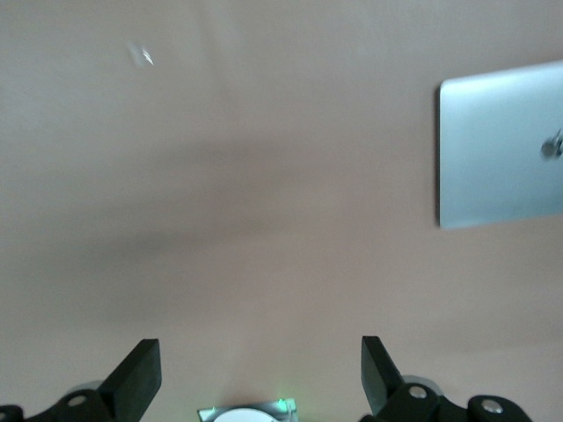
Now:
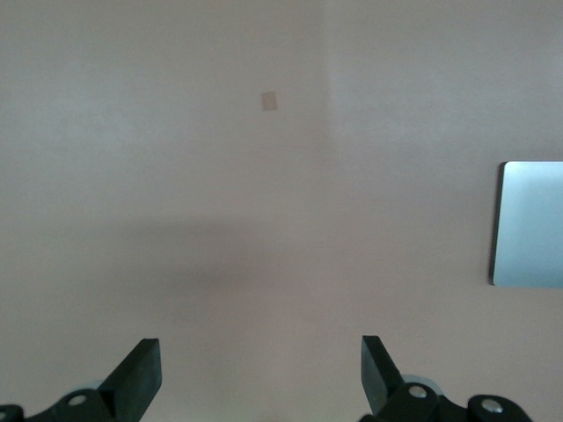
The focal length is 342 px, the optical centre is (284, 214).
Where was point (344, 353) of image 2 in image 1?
[294, 319]
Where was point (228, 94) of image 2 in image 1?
[83, 54]
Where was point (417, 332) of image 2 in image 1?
[366, 287]
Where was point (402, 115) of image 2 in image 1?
[306, 43]
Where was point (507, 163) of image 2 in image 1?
[442, 84]
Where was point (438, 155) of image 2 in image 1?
[359, 86]
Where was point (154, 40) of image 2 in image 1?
out of view
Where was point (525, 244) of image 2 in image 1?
[472, 176]
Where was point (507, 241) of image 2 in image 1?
[451, 175]
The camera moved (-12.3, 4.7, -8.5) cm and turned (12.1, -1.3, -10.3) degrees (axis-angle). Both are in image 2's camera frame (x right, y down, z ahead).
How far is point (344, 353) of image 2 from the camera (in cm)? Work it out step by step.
In image 1: (294, 319)
Lens distortion: small
Without the rotation = (294, 319) rotated by (-12.1, 1.3, 10.3) degrees = (275, 405)
Disparity in x = 275 − 344 = -69 px
Pixels from centre = 275 − 284 = -9 px
Depth = (focal length × move right − pixels from centre × move ahead) / disparity = (342 × (-12.3) − (-9) × (-8.5)) / (-69) = (-4206.6 − 76.5) / (-69) = -4283.1 / (-69) = 62.1 cm
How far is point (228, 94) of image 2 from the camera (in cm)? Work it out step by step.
In image 1: (83, 54)
Lens distortion: small
Without the rotation = (83, 54) rotated by (-12.1, 1.3, 10.3) degrees = (131, 107)
Disparity in x = 131 − 228 = -97 px
Pixels from centre = 131 − 284 = -153 px
Depth = (focal length × move right − pixels from centre × move ahead) / disparity = (342 × (-12.3) − (-153) × (-8.5)) / (-97) = (-4206.6 − 1300.5) / (-97) = -5507.1 / (-97) = 56.8 cm
